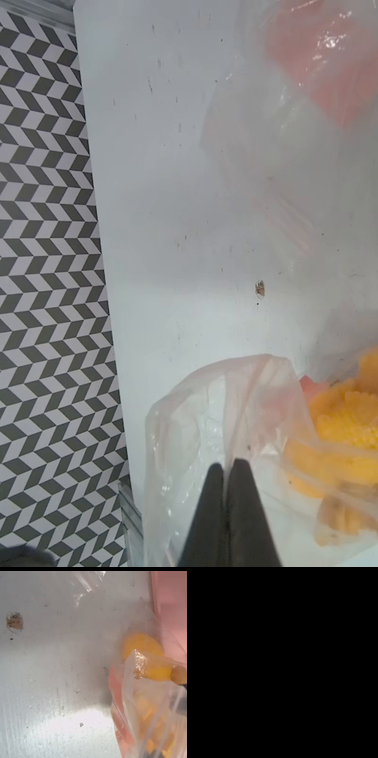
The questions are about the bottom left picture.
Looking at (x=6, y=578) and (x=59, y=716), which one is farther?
(x=59, y=716)

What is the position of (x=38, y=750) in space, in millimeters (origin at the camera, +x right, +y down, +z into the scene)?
(-43, 68, 188)

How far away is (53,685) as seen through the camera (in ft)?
0.588

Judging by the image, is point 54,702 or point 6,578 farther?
point 54,702

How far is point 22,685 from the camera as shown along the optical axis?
0.172 meters

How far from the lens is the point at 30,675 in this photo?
0.563ft

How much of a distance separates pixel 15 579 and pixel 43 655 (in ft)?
0.185

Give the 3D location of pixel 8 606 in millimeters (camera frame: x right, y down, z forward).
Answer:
(-59, -40, 153)

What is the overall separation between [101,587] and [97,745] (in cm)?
14.6

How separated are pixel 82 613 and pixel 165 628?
92 millimetres

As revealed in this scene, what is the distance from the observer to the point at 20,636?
0.161m

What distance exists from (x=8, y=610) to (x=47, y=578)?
36 millimetres

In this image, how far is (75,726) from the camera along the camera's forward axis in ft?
0.636

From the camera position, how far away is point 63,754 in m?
0.196

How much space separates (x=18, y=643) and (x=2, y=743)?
7.5 cm

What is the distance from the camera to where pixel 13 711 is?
0.174 meters

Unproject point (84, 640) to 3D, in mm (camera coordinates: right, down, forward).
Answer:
(-6, -20, 177)

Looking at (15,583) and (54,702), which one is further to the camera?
(54,702)

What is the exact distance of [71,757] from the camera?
200mm

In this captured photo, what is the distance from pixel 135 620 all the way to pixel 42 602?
0.086m

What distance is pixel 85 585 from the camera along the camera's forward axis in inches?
6.37
